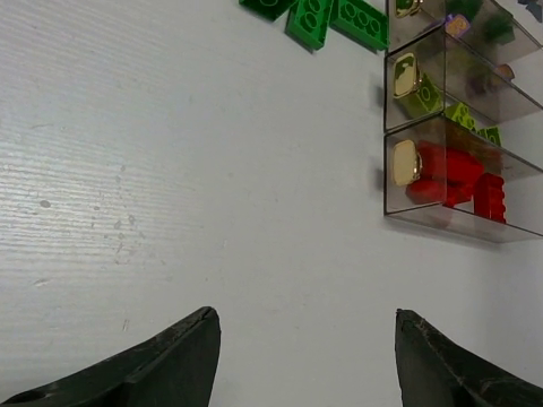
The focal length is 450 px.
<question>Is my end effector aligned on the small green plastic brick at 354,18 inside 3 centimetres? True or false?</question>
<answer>false</answer>
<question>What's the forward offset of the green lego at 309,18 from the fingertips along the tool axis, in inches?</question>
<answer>11.9 inches</answer>
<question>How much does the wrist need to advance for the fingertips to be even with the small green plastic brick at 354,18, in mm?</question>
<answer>341 millimetres</answer>
